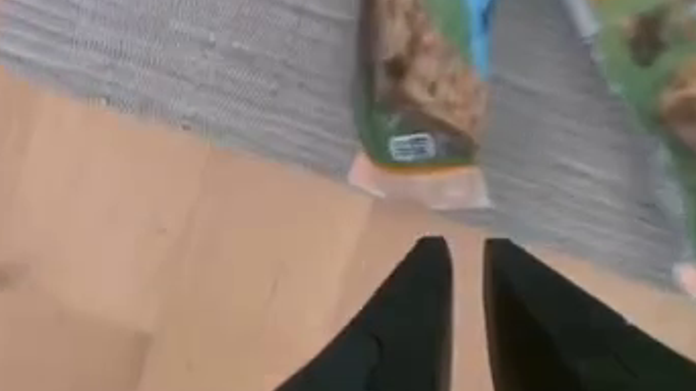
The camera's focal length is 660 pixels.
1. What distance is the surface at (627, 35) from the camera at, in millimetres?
The surface at (627, 35) sits about 154 mm away.
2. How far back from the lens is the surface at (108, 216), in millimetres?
190 mm.
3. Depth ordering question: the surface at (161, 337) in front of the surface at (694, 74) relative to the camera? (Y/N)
N
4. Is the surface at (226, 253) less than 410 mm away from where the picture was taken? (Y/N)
Y
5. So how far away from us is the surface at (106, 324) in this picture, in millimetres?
Estimated at 200 mm.
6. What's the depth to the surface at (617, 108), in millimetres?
The depth is 180 mm.
